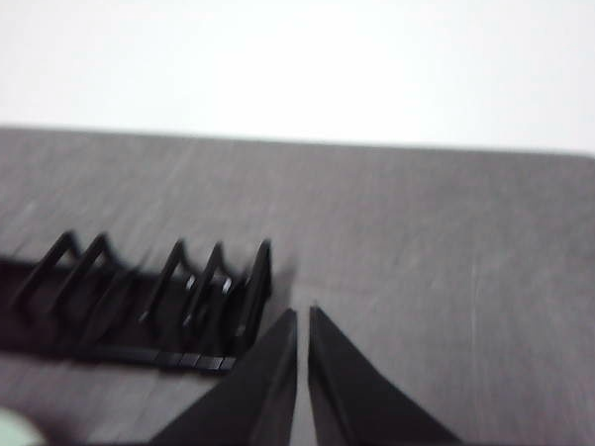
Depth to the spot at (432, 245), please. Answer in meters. It's 0.586 m away.
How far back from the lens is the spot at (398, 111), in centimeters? The depth is 74.4 cm.
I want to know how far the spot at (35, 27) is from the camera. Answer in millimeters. Looks like 717 mm.
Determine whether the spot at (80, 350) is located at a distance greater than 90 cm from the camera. No.
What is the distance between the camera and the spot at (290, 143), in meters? Maybe 0.789 m.
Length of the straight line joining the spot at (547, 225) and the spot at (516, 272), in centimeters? Roughly 11.9 cm.
